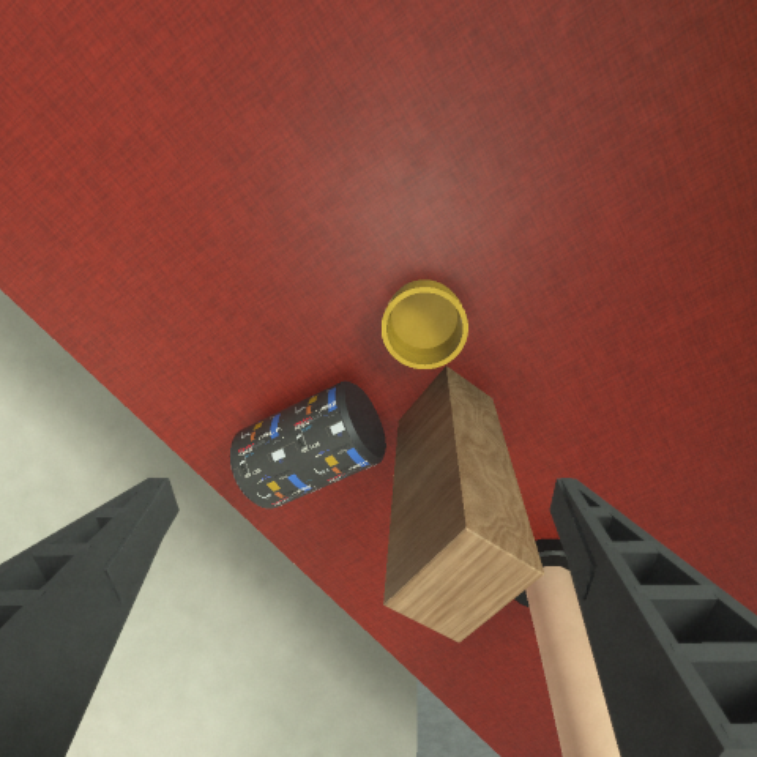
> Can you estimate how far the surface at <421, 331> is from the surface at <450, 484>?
0.153 m
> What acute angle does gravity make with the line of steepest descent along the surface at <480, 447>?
0 deg
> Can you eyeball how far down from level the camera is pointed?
63 deg
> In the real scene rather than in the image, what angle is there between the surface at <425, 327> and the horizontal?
0 deg
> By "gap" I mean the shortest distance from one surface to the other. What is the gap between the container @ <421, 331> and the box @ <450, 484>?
0.015 m
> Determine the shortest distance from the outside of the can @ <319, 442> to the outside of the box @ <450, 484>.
0.011 m
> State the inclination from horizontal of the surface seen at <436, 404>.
90 deg
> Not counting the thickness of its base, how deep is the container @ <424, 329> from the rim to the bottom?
0.028 m
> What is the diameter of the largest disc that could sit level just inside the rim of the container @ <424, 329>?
0.058 m
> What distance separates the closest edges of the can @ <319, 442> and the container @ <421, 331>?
0.046 m
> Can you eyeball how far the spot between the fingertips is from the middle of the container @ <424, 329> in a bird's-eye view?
0.044 m
